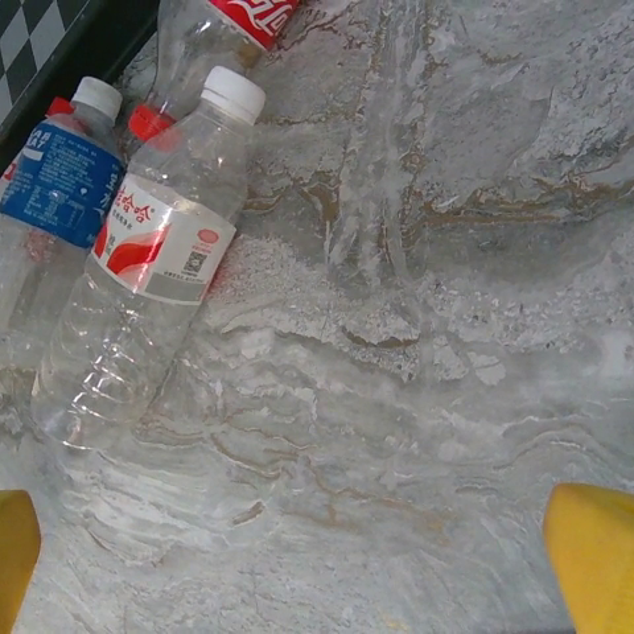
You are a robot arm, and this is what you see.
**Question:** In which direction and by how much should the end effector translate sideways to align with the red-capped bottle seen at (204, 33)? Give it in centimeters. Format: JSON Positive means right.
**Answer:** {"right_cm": -4.5}

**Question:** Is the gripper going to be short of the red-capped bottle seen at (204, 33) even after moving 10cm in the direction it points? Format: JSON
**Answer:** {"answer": true}

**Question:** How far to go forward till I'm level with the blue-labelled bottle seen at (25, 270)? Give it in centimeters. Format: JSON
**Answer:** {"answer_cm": 29.3}

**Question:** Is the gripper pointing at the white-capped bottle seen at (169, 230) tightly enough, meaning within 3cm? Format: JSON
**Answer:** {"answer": false}

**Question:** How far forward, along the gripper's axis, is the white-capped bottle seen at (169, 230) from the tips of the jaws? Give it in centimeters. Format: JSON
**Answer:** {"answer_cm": 18.4}

